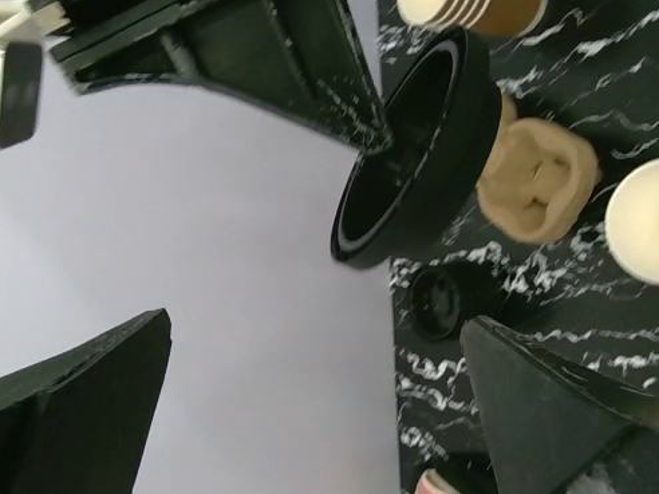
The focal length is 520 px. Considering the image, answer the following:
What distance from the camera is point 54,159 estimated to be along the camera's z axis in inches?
22.71

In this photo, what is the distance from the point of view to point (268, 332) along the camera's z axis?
68.6 cm

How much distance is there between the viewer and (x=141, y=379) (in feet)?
0.422

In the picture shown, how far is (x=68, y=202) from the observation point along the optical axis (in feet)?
1.904

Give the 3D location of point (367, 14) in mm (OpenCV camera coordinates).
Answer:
(59, -362, 818)

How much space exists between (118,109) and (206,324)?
0.915ft

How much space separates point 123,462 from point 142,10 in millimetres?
140

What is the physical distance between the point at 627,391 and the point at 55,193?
60.7cm

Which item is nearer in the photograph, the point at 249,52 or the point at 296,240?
the point at 249,52

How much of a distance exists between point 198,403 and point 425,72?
54.2 cm

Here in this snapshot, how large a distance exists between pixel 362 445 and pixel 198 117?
505mm

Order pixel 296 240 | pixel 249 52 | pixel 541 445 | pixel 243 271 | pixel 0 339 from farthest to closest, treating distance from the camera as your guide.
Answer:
pixel 296 240, pixel 243 271, pixel 0 339, pixel 249 52, pixel 541 445

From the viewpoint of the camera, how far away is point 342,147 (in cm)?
77.1

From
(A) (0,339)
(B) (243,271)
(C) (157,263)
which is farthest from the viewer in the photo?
(B) (243,271)

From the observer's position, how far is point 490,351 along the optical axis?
12.7 centimetres

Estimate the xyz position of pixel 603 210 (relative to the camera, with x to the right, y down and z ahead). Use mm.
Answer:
(262, -35, 502)

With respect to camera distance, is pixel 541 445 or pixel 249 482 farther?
pixel 249 482

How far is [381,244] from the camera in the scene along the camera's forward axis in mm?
173

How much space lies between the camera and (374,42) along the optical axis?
81.9 centimetres

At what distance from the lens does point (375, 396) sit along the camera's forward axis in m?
0.765

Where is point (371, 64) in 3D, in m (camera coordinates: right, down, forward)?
(0.065, -0.281, 0.813)

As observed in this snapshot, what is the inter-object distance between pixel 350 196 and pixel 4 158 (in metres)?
0.496
